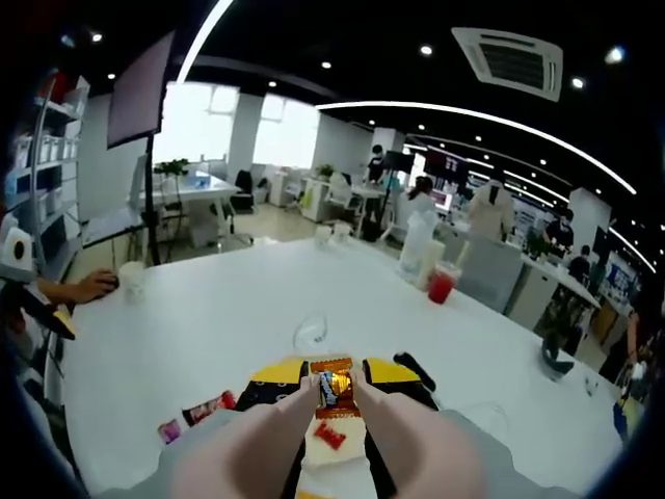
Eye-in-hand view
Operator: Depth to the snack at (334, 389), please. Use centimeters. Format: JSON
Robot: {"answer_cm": 10.5}
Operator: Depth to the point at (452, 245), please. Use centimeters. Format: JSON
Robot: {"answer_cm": 200.9}
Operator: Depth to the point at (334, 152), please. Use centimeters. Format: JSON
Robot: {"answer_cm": 573.7}
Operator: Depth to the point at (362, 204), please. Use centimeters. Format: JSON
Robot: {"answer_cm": 363.9}
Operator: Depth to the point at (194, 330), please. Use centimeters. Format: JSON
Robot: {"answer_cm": 37.9}
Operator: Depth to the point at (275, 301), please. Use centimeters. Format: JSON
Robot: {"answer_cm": 53.5}
